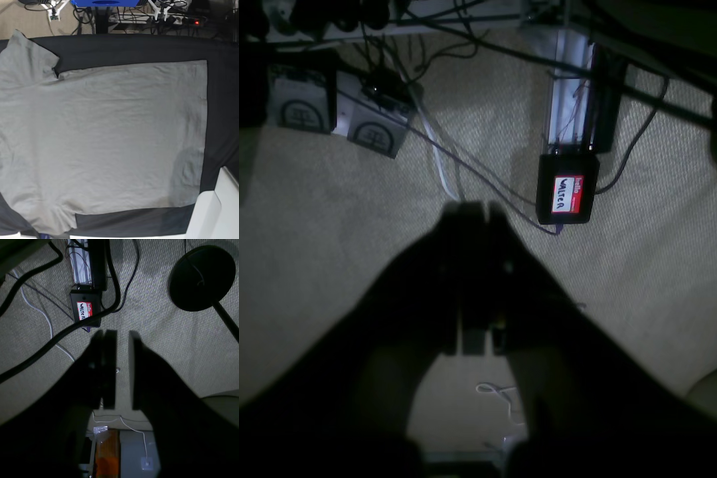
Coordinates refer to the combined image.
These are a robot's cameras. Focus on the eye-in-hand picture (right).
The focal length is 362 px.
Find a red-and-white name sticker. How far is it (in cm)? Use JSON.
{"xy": [567, 194], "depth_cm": 54.1}
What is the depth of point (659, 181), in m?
0.640
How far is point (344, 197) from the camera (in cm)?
64.8
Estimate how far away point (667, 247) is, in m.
0.716
